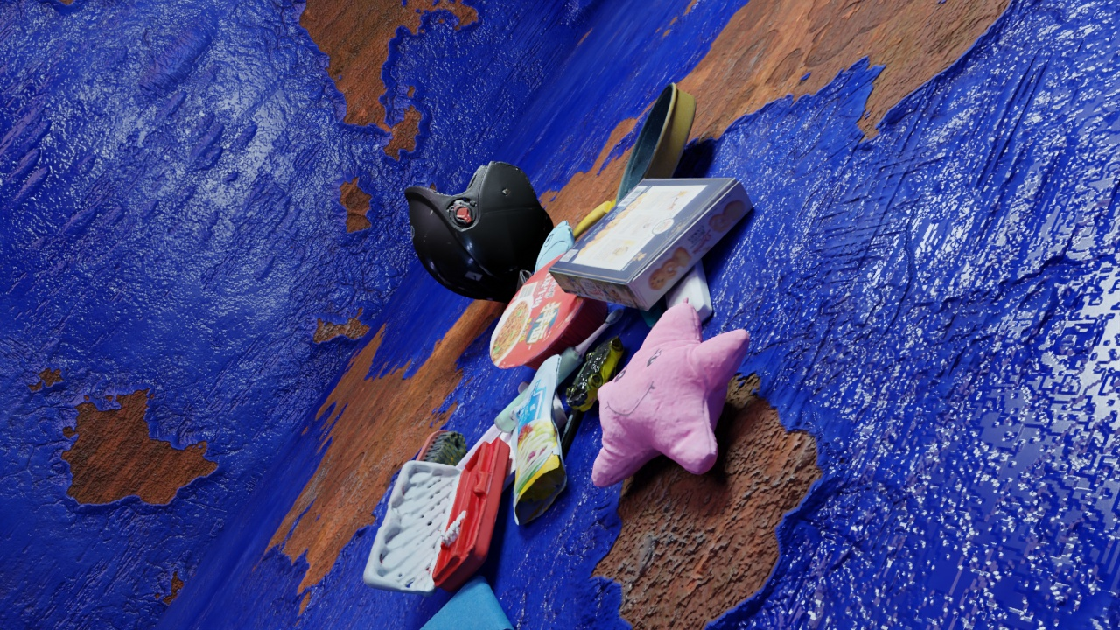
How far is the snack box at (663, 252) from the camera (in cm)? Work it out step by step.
Endpoints: (591, 299), (713, 177)
Real span ≈ 20.0 cm
Apparent span = √((713 − 591)² + (299 − 177)²) = 173 px
Focal length ≈ 800 px
Depth = focal length × real span / apparent span = 800 × 20.0 / 173 = 92.5 cm
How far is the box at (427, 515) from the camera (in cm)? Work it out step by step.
Endpoints: (496, 437), (446, 591)
Real span ≈ 18.3 cm
Apparent span = √((496 − 446)² + (591 − 437)²) = 162 px
Depth = focal length × real span / apparent span = 800 × 18.3 / 162 = 90.4 cm
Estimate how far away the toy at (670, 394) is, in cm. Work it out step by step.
Endpoints: (676, 304), (627, 478)
Real span ≈ 16.0 cm
Apparent span = √((676 − 627)² + (478 − 304)²) = 181 px
Depth = focal length × real span / apparent span = 800 × 16.0 / 181 = 70.7 cm
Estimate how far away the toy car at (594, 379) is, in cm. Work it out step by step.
Endpoints: (617, 336), (575, 410)
Real span ≈ 9.5 cm
Apparent span = √((617 − 575)² + (410 − 336)²) = 85 px
Depth = focal length × real span / apparent span = 800 × 9.5 / 85 = 89.4 cm
